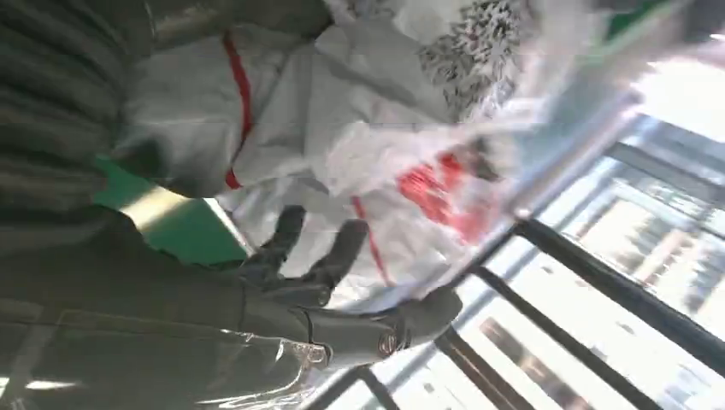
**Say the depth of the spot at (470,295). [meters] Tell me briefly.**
2.61 meters, roughly.

